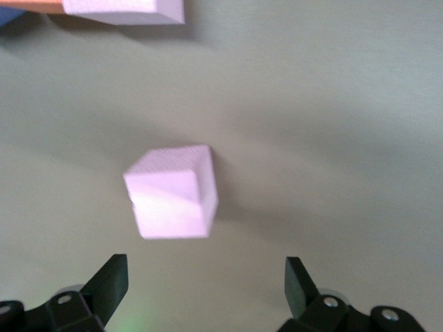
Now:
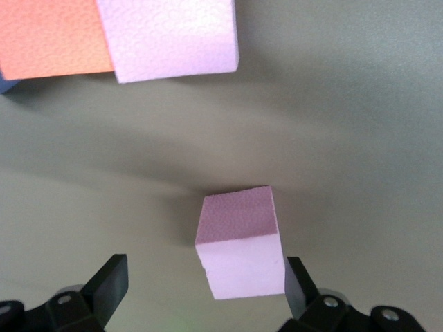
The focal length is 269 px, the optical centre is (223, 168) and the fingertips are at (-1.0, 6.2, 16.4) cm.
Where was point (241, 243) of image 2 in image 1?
[164, 179]
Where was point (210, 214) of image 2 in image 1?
[147, 159]
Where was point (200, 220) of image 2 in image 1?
[137, 162]
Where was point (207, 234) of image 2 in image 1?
[138, 170]
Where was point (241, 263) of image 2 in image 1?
[164, 199]
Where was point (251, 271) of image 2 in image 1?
[173, 209]
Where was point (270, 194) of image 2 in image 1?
[206, 150]
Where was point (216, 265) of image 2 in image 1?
[143, 199]
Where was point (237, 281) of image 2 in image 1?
[161, 219]
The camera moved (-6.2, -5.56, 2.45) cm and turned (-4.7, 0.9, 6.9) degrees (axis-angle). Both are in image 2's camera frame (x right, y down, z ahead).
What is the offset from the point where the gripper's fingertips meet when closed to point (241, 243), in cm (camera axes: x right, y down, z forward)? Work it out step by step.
Match in image 1: (164, 179)
Lens distortion: small
With the camera's turn undone = (164, 179) rotated by (4.7, -0.9, -6.9) degrees = (160, 164)
Parallax in x = 160 - 241 = -81 px
Pixels from centre = 160 - 223 = -63 px
Depth = (focal length · move right - pixels from centre · move ahead) / parallax = (269 · (-6.2) - (-63) · 2.45) / (-81) = (-1667.8 - (-154.35)) / (-81) = -1513.45 / (-81) = 18.7 cm
Right of the camera = (x - centre x) · depth / focal length = (241 - 223) · 18.7 / 269 = 1.3 cm
Down from the camera = (y - centre y) · depth / focal length = (243 - 168) · 18.7 / 269 = 5.2 cm
From the fingertips = (right, down, depth) - fingertips = (1.3, 5.2, 18.7) - (-1.0, 6.2, 16.4) = (2.3, -1.0, 2.3) cm
Between the fingers? no
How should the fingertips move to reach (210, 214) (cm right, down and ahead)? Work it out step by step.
Match in image 1: (147, 159)
Lens distortion: small
With the camera's turn undone = (147, 159) rotated by (4.7, -0.9, -6.9) degrees = (140, 146)
Parallax in x = 140 - 210 = -70 px
Pixels from centre = 140 - 223 = -83 px
Depth = (focal length · move right - pixels from centre · move ahead) / parallax = (269 · (-6.2) - (-83) · 2.45) / (-70) = (-1667.8 - (-203.35)) / (-70) = -1464.45 / (-70) = 20.9 cm
Right of the camera = (x - centre x) · depth / focal length = (210 - 223) · 20.9 / 269 = -1.0 cm
Down from the camera = (y - centre y) · depth / focal length = (214 - 168) · 20.9 / 269 = 3.6 cm
From the fingertips = (right, down, depth) - fingertips = (-1.0, 3.6, 20.9) - (-1.0, 6.2, 16.4) = (0.0, -2.6, 4.5) cm
Between the fingers? no
